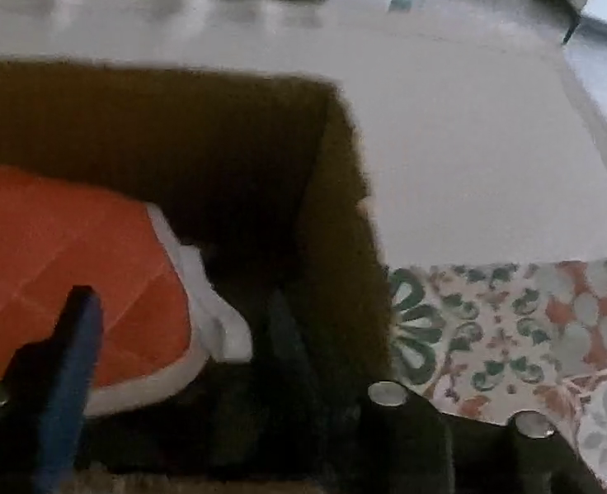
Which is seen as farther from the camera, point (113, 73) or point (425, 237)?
point (425, 237)

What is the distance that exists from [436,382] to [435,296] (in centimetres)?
5.9

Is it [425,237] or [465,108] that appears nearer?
[425,237]

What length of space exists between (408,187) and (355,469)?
314mm

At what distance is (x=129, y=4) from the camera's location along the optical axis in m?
0.427

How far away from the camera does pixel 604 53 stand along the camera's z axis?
2.020m

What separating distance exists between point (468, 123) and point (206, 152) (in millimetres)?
299

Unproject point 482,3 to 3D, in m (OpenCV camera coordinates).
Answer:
(0.876, -1.046, 2.043)

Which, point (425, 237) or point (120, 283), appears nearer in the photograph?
point (120, 283)

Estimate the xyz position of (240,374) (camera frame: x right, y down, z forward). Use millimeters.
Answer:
(-17, 37, 145)

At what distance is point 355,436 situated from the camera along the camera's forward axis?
0.086m

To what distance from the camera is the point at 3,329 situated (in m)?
0.139

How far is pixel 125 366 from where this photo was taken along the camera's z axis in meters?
0.139

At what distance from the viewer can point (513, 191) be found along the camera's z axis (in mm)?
400

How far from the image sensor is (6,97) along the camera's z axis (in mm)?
173

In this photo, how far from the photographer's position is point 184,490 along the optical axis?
114 mm

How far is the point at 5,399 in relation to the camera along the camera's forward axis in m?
0.072

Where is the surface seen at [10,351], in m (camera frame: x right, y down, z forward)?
(-0.086, 0.035, 0.134)

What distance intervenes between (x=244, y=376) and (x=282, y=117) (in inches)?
4.11

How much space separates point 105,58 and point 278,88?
27.1 centimetres

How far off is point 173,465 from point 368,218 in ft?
0.299

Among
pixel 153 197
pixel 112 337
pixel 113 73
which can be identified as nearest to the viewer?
pixel 112 337

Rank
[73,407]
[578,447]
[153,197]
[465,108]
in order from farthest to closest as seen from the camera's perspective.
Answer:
1. [465,108]
2. [578,447]
3. [153,197]
4. [73,407]
